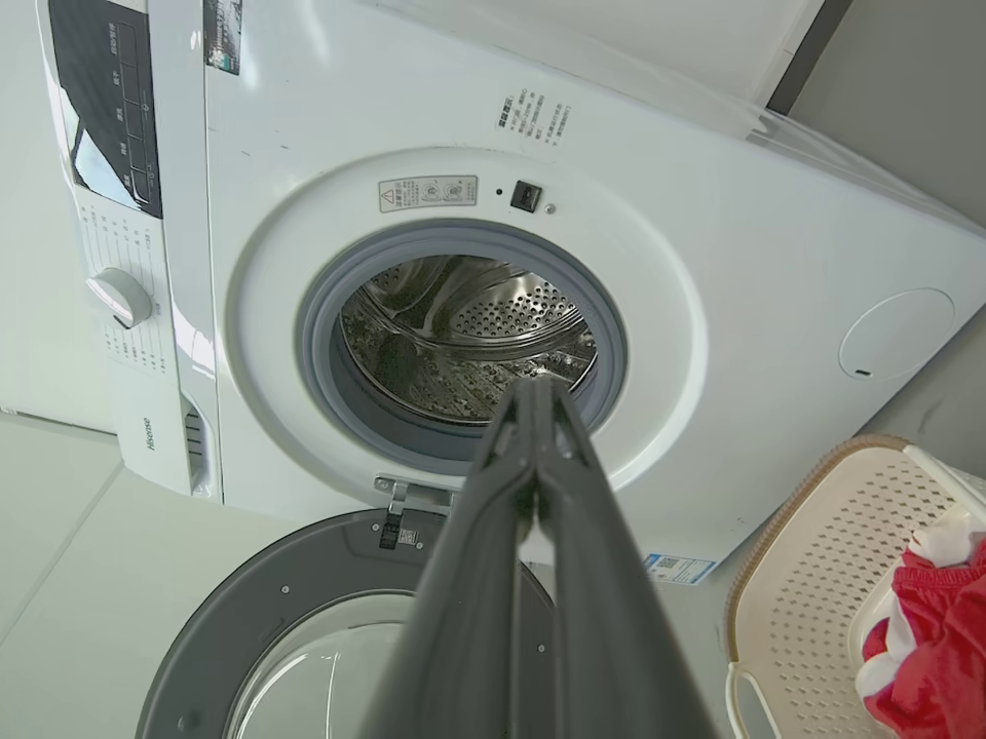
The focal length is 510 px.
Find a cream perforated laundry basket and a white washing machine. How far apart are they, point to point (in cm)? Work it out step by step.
Cream perforated laundry basket: at (812, 583), depth ≈ 53.8 cm
White washing machine: at (420, 206), depth ≈ 42.3 cm
Offset in the image plane ≈ 54.1 cm
Depth offset = 53.8 - 42.3 = 11.5 cm
Distance = √(offset in the image plane² + depth offset²) = √(54.1² + 11.5²) = 55.3 cm
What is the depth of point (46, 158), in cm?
86.8
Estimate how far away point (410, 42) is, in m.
0.331
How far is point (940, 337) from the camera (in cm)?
49.7
